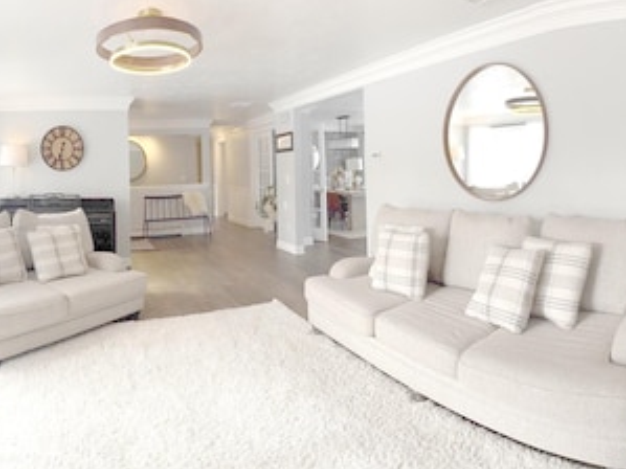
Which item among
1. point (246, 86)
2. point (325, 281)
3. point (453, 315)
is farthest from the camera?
point (246, 86)

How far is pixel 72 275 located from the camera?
13.7ft

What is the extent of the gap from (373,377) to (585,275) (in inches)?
46.0

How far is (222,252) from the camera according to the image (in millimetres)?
8129

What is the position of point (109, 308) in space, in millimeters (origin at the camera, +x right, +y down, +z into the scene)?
(-1465, 534, 4116)

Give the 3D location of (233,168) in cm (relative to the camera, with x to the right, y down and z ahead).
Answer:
(-167, -136, 1205)

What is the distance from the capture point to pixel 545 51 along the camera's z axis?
13.0 feet

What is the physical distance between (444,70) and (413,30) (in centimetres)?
59

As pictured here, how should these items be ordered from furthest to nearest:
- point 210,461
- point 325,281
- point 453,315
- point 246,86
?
point 246,86 → point 325,281 → point 453,315 → point 210,461

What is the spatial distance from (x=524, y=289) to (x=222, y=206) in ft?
33.7

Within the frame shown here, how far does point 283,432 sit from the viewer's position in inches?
102

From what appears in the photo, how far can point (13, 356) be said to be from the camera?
11.3 feet

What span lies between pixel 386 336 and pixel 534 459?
36.3 inches

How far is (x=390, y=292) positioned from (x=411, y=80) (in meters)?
2.15

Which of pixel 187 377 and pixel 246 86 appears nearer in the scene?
pixel 187 377

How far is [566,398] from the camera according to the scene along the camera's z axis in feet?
7.59

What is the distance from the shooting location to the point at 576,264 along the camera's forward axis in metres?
3.05

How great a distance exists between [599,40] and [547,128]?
591 mm

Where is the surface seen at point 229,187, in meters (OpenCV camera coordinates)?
(-1.82, -1.00, 12.46)

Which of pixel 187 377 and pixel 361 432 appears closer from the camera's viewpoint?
pixel 361 432

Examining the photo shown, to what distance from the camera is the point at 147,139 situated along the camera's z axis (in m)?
10.9

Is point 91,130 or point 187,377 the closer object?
point 187,377

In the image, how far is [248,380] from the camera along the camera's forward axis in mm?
3208
